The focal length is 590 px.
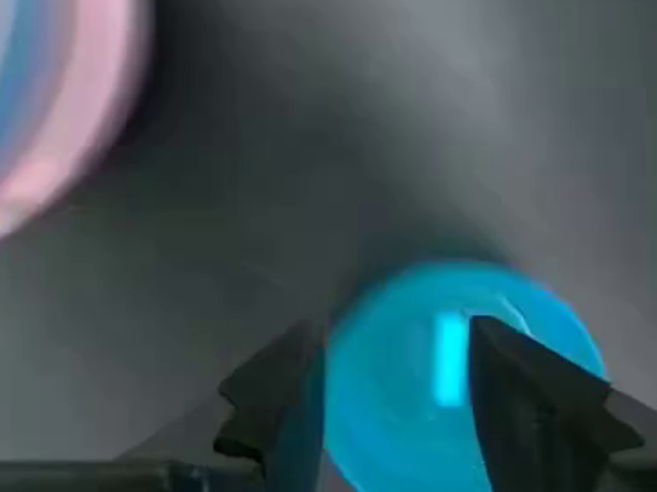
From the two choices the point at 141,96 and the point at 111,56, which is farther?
the point at 141,96

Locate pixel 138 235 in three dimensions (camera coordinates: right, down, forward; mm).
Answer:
(-93, -5, 287)

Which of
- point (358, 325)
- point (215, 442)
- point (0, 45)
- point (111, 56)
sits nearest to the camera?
point (215, 442)

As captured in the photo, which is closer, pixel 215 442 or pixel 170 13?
pixel 215 442

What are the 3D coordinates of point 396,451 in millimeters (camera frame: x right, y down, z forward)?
(31, 93, 264)

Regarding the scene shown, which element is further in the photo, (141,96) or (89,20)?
(141,96)

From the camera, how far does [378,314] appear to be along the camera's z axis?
261 mm

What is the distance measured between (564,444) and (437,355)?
202 mm

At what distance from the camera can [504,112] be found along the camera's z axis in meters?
0.270

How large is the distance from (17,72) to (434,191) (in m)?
0.183

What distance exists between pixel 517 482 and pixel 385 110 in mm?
213

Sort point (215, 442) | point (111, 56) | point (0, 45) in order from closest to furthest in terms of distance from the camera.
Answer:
point (215, 442) → point (0, 45) → point (111, 56)

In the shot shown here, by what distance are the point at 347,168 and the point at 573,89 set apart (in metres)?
0.110

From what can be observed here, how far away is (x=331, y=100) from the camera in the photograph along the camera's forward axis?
0.271 meters

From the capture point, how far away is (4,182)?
0.180m

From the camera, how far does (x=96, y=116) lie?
200 millimetres

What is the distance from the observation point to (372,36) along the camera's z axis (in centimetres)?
26.5

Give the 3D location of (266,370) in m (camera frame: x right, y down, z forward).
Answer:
(-0.008, 0.017, 0.080)

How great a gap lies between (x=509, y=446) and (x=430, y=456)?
0.641ft

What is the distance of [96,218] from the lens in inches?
11.26

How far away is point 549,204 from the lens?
0.277 metres

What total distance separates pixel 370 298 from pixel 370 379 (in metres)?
0.043

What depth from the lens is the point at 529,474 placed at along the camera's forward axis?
0.077m
